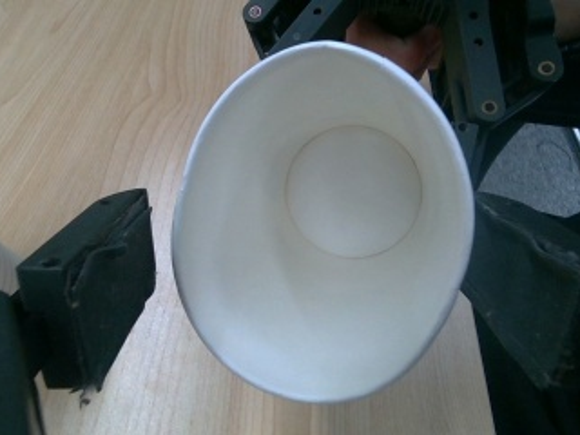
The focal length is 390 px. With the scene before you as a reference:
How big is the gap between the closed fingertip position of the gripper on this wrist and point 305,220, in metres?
0.012

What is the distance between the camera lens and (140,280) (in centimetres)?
9.2

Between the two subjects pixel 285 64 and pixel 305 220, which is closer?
pixel 285 64

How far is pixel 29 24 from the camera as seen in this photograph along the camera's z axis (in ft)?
1.133

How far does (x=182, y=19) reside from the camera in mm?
358

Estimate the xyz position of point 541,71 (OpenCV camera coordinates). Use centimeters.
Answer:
(8.3, -4.8, 13.1)

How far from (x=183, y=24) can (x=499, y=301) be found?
14.23 inches

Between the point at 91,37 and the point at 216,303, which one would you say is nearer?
the point at 216,303

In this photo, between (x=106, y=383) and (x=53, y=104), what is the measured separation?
0.216m

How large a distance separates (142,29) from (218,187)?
0.321m

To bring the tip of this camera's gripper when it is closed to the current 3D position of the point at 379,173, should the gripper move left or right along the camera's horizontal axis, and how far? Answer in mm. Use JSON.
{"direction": "right", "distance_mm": 20}

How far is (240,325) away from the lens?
9.4 cm

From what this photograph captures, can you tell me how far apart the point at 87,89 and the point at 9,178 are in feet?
0.304

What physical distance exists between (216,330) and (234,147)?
1.69 inches

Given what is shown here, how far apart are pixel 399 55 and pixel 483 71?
4.6 cm

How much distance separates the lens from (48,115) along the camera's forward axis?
0.948ft

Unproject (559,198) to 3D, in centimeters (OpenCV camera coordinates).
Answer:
(74.3, -5.3, 109.5)

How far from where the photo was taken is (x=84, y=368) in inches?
2.77

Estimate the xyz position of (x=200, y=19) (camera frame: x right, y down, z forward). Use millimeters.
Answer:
(-83, -183, 360)

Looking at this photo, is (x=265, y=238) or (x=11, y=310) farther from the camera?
(x=265, y=238)

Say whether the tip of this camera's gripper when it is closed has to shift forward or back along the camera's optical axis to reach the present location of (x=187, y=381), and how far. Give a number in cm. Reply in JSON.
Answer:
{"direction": "forward", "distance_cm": 8.3}

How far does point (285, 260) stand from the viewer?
0.362ft

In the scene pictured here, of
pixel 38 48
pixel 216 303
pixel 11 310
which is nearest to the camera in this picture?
pixel 11 310

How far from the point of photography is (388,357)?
0.092 m

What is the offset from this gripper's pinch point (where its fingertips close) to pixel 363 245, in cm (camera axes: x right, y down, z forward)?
(1.5, 0.1, 0.8)

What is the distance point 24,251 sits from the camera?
0.755 ft

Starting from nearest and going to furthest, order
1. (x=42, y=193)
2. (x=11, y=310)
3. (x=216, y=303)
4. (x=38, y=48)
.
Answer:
(x=11, y=310), (x=216, y=303), (x=42, y=193), (x=38, y=48)
